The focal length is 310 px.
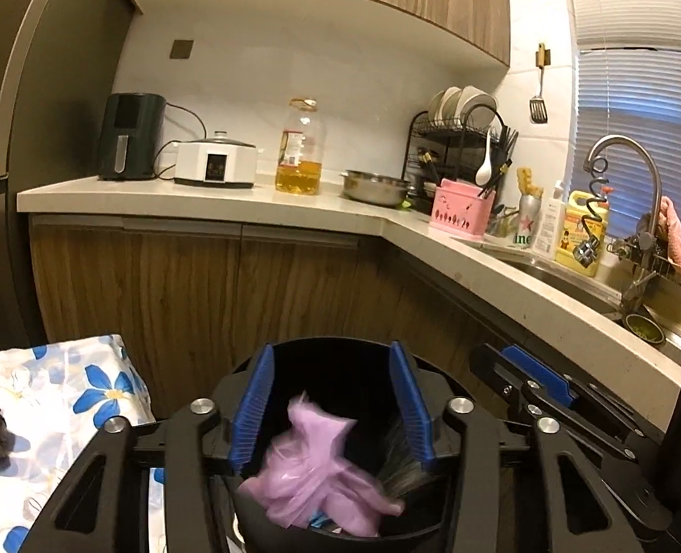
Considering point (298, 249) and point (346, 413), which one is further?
point (298, 249)

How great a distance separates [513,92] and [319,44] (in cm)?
82.1

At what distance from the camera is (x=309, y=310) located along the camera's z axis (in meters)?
0.79

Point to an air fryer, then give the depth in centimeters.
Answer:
[128,138], 71.2 centimeters

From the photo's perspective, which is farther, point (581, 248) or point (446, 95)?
point (446, 95)

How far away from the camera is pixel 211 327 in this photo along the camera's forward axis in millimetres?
721

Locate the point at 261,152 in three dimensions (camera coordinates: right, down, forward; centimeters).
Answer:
(-30.7, -48.6, 109.6)

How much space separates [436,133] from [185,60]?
3.530 ft

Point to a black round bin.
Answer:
[326,549]

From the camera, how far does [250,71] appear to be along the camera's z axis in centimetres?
96.9

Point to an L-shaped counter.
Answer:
(236, 200)

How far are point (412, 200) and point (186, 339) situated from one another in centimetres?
99.4

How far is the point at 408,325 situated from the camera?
0.65 meters

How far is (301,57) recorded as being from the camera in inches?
39.51

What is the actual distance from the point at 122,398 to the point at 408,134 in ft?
4.55

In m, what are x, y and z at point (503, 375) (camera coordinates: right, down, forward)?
(0.079, 0.048, 0.128)

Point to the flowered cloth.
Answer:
(60, 406)

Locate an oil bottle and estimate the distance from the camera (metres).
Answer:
(300,150), 0.943 metres

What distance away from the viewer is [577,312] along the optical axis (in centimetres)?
28.0

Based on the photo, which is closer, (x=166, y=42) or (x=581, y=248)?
(x=581, y=248)

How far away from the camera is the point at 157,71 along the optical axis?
83.9cm

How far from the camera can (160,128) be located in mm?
851

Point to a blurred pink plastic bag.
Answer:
(316,476)
